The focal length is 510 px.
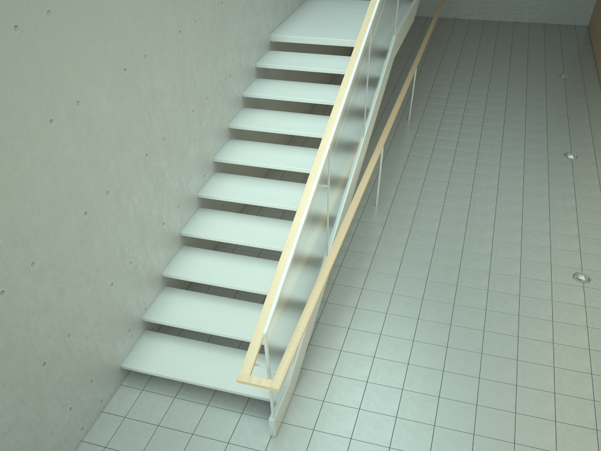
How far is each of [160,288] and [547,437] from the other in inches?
148

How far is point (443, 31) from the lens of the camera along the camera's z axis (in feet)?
42.8

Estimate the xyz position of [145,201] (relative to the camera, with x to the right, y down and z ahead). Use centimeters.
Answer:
(-136, -20, 474)

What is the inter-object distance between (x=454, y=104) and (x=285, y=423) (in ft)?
23.5

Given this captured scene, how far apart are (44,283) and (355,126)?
3.21m

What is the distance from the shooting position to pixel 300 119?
638 cm

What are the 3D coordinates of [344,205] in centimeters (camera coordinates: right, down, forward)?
(43, -18, 534)

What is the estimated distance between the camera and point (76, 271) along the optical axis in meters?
3.87

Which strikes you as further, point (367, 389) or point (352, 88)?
point (352, 88)

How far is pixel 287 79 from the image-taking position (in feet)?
26.9

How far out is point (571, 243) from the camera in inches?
244

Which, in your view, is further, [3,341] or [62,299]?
[62,299]

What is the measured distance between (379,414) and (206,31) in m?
3.98

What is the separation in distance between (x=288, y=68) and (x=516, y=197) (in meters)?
3.29

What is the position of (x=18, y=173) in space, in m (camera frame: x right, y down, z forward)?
(-1.72, -0.30, 3.34)

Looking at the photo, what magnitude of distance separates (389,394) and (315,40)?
4615mm

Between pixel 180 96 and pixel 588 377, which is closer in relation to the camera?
pixel 588 377

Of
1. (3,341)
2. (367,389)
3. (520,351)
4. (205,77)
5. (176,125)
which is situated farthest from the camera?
(205,77)

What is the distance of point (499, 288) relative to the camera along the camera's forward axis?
5.53m

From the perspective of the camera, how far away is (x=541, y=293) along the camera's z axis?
17.9ft

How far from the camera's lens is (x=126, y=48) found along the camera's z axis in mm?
4381

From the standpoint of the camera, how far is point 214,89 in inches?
232

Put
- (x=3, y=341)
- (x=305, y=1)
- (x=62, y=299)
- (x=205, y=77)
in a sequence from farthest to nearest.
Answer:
(x=305, y=1) > (x=205, y=77) > (x=62, y=299) > (x=3, y=341)
